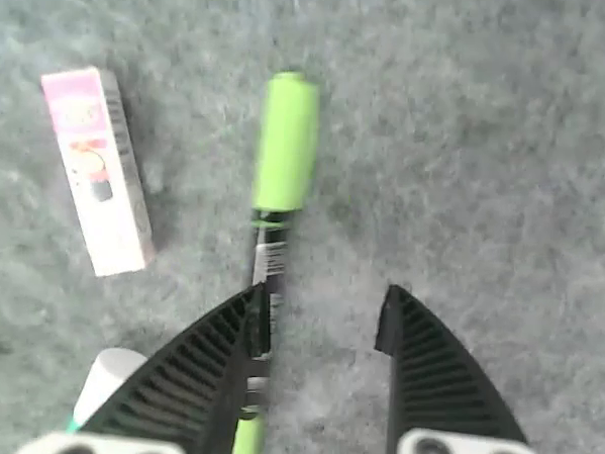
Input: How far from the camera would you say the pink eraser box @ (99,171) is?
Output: Approximately 6 inches.
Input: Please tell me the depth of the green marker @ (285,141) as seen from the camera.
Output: Approximately 6 inches.
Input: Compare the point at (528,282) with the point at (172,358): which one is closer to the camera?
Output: The point at (172,358).
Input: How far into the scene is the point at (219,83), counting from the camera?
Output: Approximately 6 inches.
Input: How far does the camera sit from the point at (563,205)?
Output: Approximately 6 inches.
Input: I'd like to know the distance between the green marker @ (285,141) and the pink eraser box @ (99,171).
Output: Approximately 2 inches.
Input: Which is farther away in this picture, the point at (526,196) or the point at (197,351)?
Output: The point at (526,196).
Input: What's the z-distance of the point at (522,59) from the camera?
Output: Approximately 6 inches.
